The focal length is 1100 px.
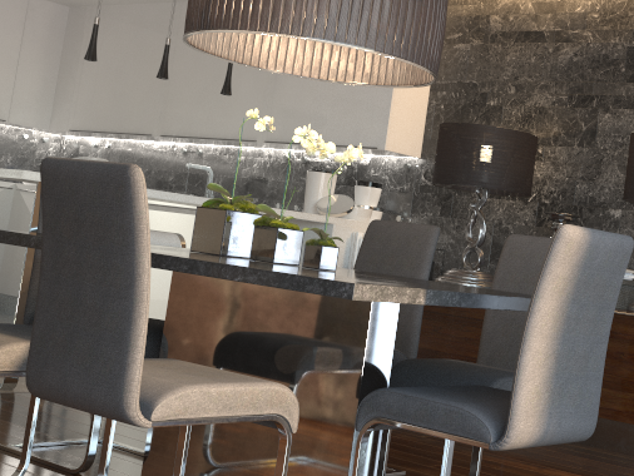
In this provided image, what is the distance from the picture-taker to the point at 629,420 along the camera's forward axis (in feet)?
17.2

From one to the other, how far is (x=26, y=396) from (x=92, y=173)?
2.98 meters

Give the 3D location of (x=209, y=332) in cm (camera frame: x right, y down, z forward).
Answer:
(-33, 30, 368)

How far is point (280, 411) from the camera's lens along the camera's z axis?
2852 mm

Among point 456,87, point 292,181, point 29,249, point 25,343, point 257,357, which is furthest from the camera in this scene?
point 292,181

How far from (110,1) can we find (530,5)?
3.75 meters

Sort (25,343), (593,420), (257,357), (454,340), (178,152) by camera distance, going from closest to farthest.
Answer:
(593,420) < (25,343) < (257,357) < (454,340) < (178,152)

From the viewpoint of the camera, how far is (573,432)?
2.84 m

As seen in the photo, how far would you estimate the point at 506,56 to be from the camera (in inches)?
270

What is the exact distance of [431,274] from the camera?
674 centimetres

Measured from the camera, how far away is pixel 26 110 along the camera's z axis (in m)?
9.50

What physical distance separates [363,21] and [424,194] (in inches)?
160

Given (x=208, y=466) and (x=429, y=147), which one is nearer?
(x=208, y=466)

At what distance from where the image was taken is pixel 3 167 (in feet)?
32.1

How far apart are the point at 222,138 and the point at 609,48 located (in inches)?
118

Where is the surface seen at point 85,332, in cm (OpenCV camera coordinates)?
(-50, 21, 266)

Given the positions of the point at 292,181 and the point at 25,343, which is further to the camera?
the point at 292,181

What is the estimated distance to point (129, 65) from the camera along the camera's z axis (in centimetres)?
899

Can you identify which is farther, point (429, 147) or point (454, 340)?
point (429, 147)

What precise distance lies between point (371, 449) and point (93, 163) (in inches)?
47.0

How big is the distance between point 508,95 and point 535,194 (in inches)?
26.9

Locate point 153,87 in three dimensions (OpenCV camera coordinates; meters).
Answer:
(-1.21, -1.15, 8.75)

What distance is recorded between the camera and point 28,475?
3.83 meters
